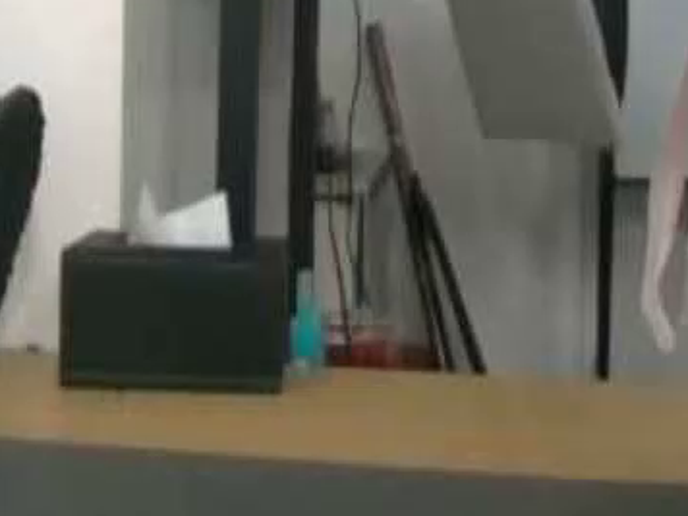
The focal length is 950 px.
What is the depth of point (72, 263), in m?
0.840
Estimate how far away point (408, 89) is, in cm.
325.6
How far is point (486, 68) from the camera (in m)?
2.176
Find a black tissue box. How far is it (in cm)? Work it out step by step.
Location: (155, 319)
Edge pixels: (63, 308), (287, 317)
Size in the image = √((287 − 63)² + (317 − 308)²) = 224 px
True size ≈ 20.0 cm
Distance from the camera = focal length × true size ÷ size in the image = 950 × 20.0 ÷ 224 = 84.8 cm
